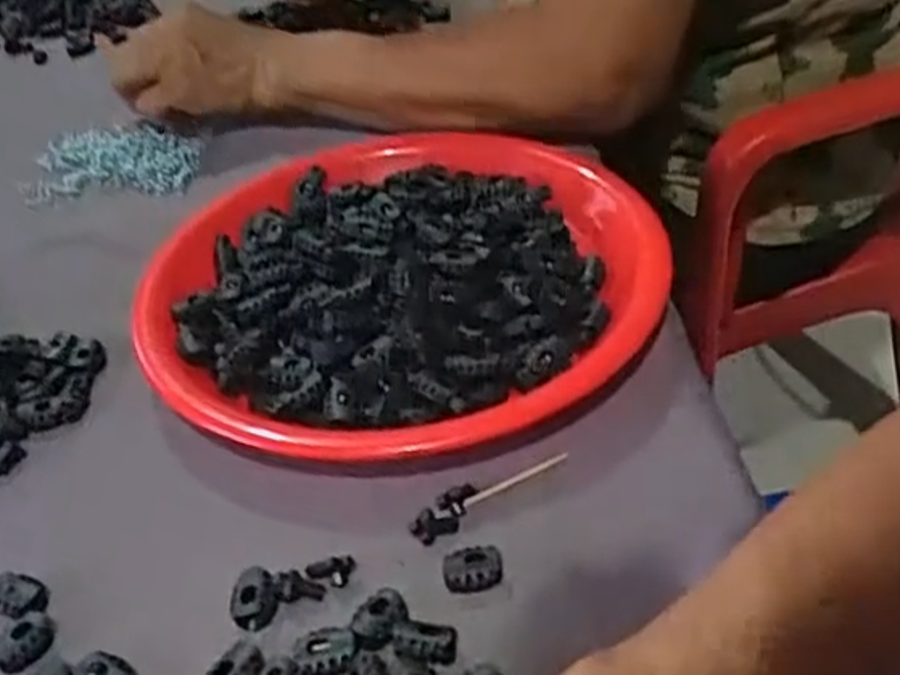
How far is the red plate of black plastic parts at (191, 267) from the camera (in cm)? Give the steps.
Edge pixels: (132, 298), (667, 298)
Real size ≈ 26.5 cm
Size in pixels = 667 - 132 = 535 px
Focal length ≈ 1030 px
Depth = focal length * real size / size in pixels = 1030 * 26.5 / 535 = 51.0 cm
